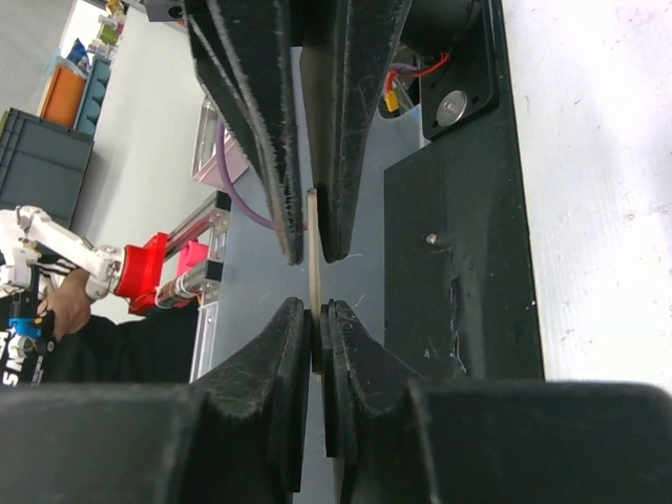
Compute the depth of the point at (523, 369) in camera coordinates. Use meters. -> ~0.274m
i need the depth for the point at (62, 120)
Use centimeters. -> ~248.2cm
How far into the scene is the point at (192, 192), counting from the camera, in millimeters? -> ~2734mm
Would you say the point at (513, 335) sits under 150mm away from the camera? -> No
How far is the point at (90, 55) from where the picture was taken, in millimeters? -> ~2672mm
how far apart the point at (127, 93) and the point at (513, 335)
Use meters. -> ~2.965m
